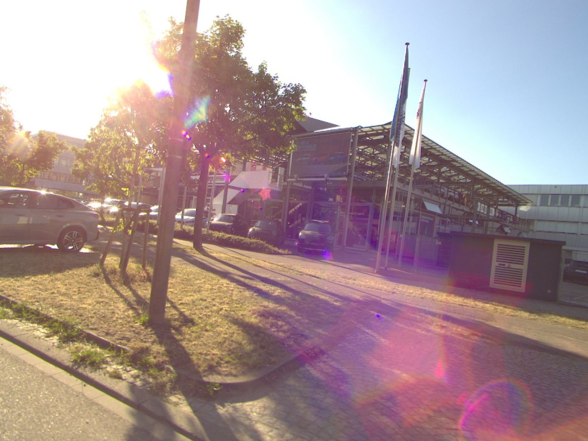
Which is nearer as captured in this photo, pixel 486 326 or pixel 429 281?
pixel 486 326

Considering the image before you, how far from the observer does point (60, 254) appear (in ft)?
31.9

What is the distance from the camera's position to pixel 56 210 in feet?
31.2

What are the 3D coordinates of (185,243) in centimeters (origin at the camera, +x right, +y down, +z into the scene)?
(-509, 103, 1667)

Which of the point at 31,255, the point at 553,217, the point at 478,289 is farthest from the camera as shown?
the point at 553,217

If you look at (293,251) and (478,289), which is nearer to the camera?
(478,289)

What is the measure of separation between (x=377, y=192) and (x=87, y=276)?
23372 mm

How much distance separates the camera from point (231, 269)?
10129 millimetres

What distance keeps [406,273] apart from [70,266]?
40.3 feet

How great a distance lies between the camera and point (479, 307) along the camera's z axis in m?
8.75

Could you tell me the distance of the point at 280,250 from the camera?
19.3 m

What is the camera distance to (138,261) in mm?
9373

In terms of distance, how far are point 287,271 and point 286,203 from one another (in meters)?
15.1

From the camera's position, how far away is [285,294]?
293 inches

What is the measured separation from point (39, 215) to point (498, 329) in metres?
10.6

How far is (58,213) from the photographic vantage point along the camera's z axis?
30.8 feet

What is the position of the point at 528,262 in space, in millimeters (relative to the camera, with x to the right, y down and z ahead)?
(7294, 1273, 11609)

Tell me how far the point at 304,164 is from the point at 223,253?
11.8 m

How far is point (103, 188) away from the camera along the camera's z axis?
71.5ft

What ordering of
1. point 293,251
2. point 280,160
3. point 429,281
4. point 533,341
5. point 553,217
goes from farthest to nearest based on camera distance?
point 553,217
point 280,160
point 293,251
point 429,281
point 533,341

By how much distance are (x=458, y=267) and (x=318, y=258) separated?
6.45 m

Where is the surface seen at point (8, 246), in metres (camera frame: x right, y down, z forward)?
(-6.85, 0.58, 8.40)

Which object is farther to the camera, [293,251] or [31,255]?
[293,251]
